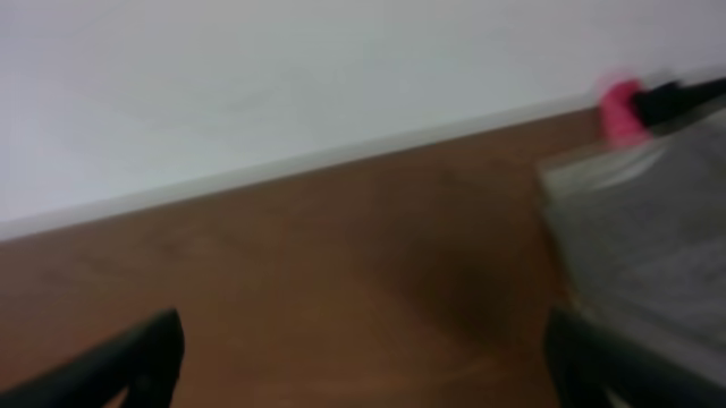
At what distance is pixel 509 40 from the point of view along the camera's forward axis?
0.436 m

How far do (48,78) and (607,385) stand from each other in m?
0.572

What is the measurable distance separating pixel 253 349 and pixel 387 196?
0.804 feet

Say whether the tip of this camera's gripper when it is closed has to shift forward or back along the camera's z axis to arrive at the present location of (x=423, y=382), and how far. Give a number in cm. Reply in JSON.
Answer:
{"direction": "forward", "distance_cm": 24.8}

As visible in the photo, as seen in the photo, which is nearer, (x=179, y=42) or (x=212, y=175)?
(x=179, y=42)

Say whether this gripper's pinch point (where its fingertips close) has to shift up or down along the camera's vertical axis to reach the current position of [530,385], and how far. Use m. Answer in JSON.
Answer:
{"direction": "down", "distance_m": 0.128}

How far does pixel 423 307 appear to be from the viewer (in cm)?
38.8

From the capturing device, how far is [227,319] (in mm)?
427

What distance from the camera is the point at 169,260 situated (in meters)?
0.500

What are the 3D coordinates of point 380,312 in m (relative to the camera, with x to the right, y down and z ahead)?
(0.022, 0.118, 0.395)

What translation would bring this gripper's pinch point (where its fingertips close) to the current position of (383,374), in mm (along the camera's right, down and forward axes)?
(24, 132, 260)

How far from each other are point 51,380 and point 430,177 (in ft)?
1.519

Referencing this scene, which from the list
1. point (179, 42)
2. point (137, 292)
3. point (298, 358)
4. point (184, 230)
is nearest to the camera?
point (298, 358)

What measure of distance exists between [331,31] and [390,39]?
0.224 ft

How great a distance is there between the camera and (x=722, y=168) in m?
0.339

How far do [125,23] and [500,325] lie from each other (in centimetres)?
50.0

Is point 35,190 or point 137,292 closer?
point 137,292

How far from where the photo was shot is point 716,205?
326mm

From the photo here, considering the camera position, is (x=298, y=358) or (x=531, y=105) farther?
(x=531, y=105)

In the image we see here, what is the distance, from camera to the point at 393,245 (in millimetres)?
443

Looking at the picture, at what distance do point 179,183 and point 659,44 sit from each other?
678mm

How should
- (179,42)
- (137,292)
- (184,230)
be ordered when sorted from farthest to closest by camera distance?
(184,230)
(137,292)
(179,42)

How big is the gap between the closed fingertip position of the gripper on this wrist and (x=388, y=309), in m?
0.312

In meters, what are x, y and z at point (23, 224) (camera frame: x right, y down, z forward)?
(-0.550, 0.037, 0.596)

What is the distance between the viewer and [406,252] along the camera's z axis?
1.424ft

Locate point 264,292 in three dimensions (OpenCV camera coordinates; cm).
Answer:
(-11.3, 10.8, 43.9)

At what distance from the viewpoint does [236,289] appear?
0.449 metres
